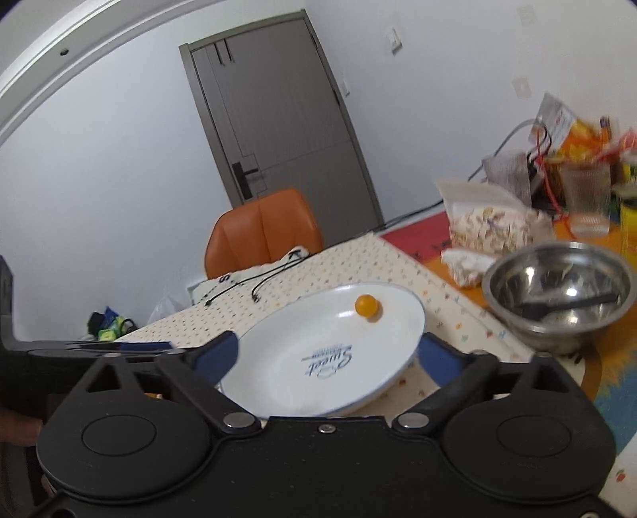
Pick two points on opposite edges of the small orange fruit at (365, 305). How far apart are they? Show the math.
Real span ≈ 2.7 cm
Edge pixels: (356, 300), (377, 311)
Span in pixels = √((377 − 356)² + (311 − 300)²) = 24 px
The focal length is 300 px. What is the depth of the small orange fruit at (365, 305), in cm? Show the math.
Distance = focal length × real span / span in pixels = 300 × 2.7 / 24 = 33.8 cm
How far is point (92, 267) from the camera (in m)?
1.63
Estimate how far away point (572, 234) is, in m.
0.33
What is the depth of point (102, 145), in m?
1.47
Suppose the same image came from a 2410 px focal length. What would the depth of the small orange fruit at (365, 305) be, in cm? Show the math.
Distance = focal length × real span / span in pixels = 2410 × 2.7 / 24 = 271.1 cm
